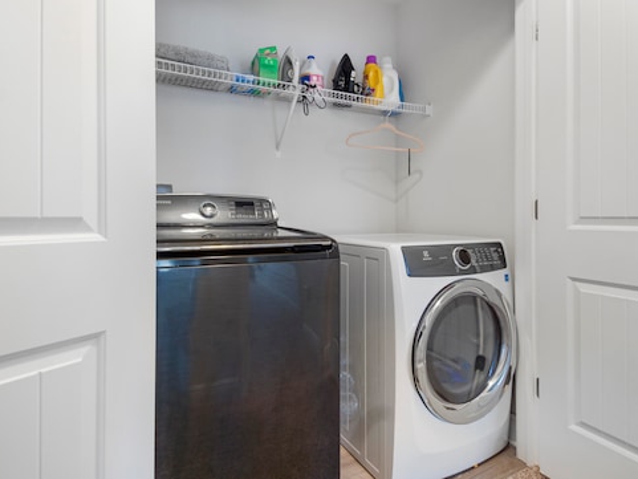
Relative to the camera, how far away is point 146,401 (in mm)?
813

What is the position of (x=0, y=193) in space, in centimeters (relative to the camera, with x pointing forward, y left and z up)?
(60, 54, 8)

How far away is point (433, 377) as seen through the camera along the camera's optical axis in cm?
152

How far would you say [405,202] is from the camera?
97.8 inches

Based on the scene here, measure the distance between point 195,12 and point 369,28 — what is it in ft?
3.75

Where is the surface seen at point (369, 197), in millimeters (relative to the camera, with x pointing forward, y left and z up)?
(2457, -332, 283)

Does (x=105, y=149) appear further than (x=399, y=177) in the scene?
No

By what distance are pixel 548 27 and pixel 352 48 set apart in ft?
3.74

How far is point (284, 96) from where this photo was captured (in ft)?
6.57

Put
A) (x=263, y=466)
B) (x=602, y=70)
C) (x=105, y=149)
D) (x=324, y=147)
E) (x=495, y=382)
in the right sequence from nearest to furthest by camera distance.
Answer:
(x=105, y=149) → (x=263, y=466) → (x=602, y=70) → (x=495, y=382) → (x=324, y=147)

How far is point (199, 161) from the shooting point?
190 centimetres

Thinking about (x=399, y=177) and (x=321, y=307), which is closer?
(x=321, y=307)

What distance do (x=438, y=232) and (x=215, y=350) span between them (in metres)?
1.60

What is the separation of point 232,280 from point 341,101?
4.41 feet

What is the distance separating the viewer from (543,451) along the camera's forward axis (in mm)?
1613

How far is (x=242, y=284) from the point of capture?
1.09 metres

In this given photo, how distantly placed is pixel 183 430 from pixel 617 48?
1911mm

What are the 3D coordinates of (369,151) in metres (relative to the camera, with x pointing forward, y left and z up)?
(2.44, -0.33, 0.58)

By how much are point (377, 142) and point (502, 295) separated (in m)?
1.29

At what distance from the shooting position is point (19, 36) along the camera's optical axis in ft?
2.01

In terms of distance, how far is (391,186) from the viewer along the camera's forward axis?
8.35 ft

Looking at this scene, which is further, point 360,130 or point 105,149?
point 360,130

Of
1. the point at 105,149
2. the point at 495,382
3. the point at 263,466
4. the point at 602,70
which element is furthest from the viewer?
the point at 495,382
